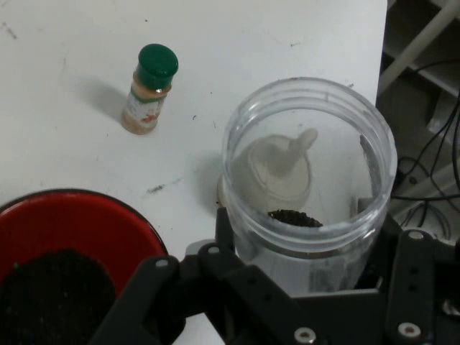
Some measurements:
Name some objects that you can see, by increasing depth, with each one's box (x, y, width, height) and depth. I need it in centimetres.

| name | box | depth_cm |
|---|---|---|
| black granular material | [0, 249, 116, 96] | 34.5 |
| red bowl | [0, 189, 167, 105] | 36.2 |
| spice bottle | [121, 44, 57, 90] | 38.1 |

